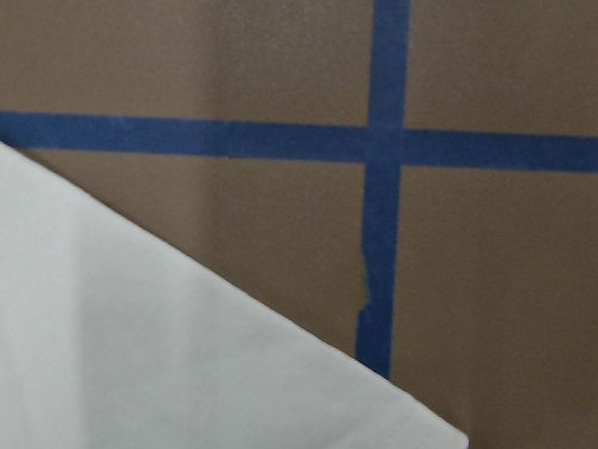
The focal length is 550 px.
A string stretched from the point at (x=580, y=51) to the point at (x=507, y=344) would measure 84 mm.
The 3D distance between the point at (x=426, y=365) and the point at (x=542, y=389) comes to 34 mm.
The vector from the point at (x=329, y=160) to the point at (x=364, y=115) has a length of 16 mm.
Seen from the camera, the point at (x=364, y=115) lies at a depth of 152 mm.
The point at (x=507, y=344) appears at a camera distance of 154 mm.
The point at (x=156, y=168) is at a depth of 152 mm.
